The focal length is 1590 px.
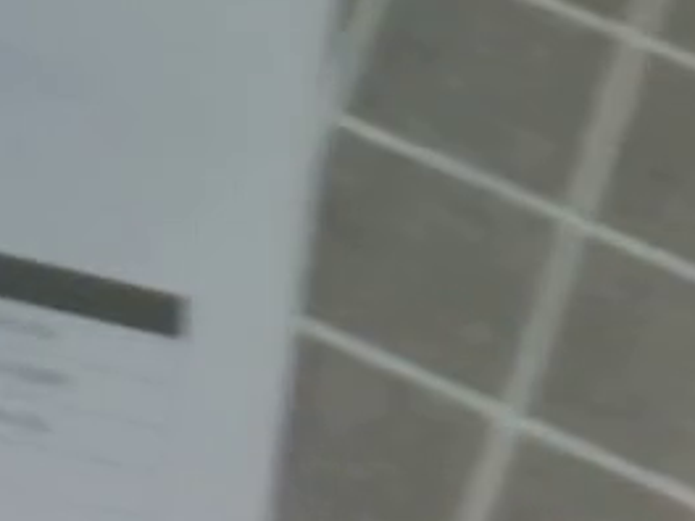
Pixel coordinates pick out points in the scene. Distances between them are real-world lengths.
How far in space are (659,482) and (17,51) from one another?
5.46 inches

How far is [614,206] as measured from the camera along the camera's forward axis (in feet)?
0.99

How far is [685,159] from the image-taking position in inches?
12.01

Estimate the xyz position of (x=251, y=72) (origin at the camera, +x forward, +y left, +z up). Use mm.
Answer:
(298, 18, 35)

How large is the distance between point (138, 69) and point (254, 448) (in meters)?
0.07

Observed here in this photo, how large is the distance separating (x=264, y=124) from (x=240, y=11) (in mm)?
23

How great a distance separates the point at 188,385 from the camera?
10.98 inches

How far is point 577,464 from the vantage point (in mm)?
286

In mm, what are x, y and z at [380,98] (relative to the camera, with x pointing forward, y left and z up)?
(301, -6, 31)

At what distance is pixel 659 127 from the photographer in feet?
1.00

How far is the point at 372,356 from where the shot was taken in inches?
11.30

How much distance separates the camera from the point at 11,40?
0.29 meters

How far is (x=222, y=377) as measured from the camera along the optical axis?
281mm

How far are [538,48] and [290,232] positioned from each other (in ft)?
0.20

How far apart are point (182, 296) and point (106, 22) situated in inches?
2.14

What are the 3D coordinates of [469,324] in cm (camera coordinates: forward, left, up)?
(29.1, -2.2, -1.2)

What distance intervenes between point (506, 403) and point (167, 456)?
0.06m

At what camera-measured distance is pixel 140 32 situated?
0.29 metres
